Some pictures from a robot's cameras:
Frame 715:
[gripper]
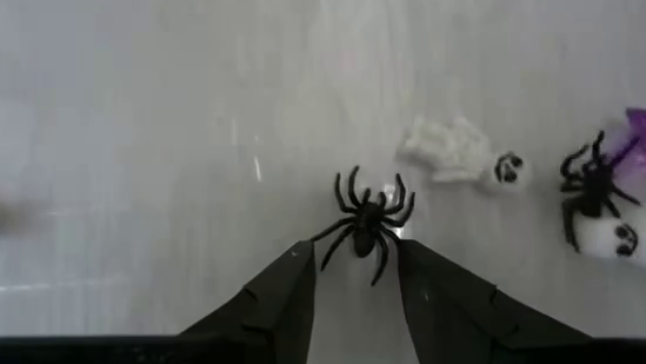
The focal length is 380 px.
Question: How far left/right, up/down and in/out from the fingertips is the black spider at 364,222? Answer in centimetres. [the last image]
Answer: right 0.2, up 0.9 and forward 0.4

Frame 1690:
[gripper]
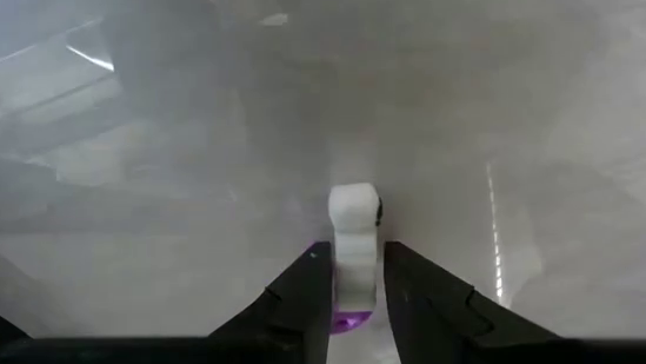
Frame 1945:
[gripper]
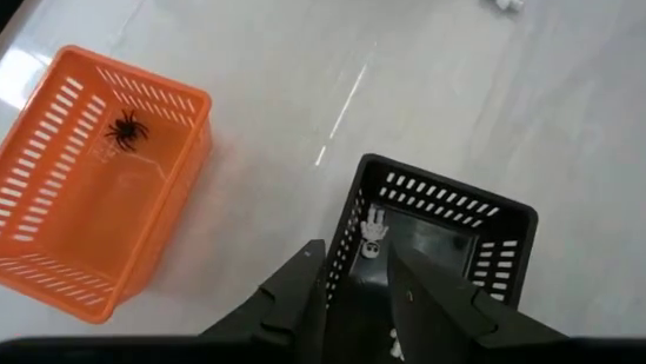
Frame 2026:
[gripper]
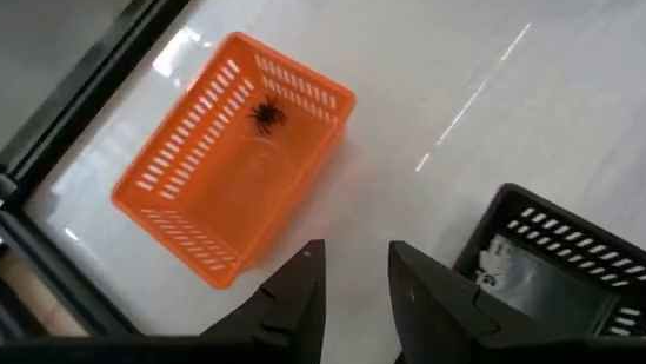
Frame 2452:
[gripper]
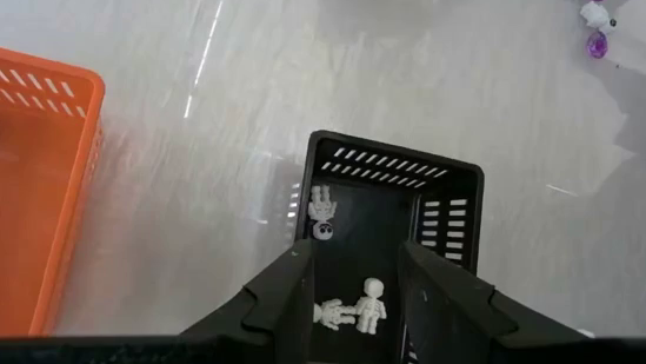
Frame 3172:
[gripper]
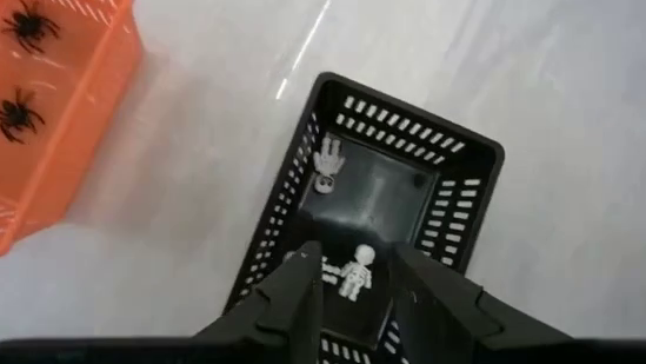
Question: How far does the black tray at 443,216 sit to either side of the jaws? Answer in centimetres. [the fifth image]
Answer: right 7.0

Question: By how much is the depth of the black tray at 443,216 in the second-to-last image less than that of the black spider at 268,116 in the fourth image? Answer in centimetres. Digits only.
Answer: 6.1

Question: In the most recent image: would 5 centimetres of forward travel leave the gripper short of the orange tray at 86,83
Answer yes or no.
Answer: yes

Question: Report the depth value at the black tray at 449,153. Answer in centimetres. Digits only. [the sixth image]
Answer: 22.9

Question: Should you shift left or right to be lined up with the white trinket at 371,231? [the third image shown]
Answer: right

